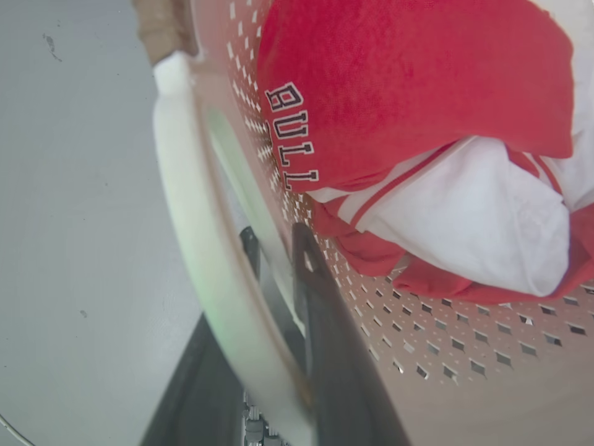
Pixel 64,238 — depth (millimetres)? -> Roughly 410 millimetres.
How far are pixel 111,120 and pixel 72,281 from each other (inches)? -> Roughly 9 inches.
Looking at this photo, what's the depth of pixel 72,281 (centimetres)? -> Roughly 42 centimetres.
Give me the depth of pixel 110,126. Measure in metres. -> Roughly 0.41 metres.
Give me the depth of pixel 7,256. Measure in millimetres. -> Roughly 414 millimetres.
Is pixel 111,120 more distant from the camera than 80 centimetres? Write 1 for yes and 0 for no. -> 0
